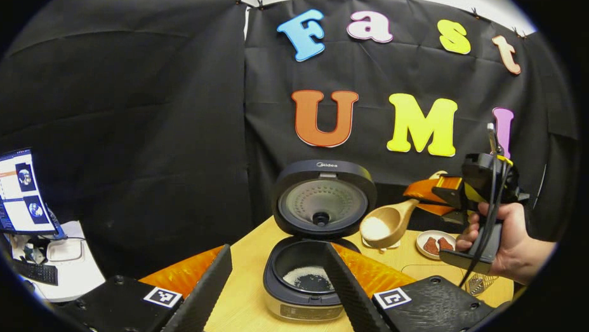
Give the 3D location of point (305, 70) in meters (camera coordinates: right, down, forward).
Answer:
(0.059, -0.524, 0.881)

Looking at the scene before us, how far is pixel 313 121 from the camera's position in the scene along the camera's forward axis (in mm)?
925

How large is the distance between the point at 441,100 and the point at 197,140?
113.2 cm

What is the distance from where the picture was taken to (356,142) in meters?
0.877

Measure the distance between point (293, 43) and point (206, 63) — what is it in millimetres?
447

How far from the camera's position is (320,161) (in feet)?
1.212

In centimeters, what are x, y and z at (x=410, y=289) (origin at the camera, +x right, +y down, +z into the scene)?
(5.6, 6.6, 6.7)

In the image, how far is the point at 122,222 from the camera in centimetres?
59.6

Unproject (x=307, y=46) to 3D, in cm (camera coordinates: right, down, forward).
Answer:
(7.2, -66.6, 84.1)

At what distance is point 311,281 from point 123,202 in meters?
0.780

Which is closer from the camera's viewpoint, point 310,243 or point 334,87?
point 310,243

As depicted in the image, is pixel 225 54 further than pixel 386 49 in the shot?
Yes

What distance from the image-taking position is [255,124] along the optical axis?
998 mm

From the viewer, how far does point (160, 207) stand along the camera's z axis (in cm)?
73.8

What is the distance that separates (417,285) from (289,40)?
112.5cm

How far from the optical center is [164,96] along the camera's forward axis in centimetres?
66.3

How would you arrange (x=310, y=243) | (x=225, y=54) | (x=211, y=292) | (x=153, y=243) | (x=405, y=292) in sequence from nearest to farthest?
(x=405, y=292), (x=211, y=292), (x=310, y=243), (x=153, y=243), (x=225, y=54)

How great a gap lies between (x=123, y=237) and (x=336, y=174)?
0.918 m

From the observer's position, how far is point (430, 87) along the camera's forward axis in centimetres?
69.8

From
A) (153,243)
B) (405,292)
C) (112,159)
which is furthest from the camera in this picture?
(153,243)

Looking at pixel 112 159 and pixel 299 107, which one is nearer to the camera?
pixel 112 159

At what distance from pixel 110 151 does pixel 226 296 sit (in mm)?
703

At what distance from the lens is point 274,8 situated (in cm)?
81.1
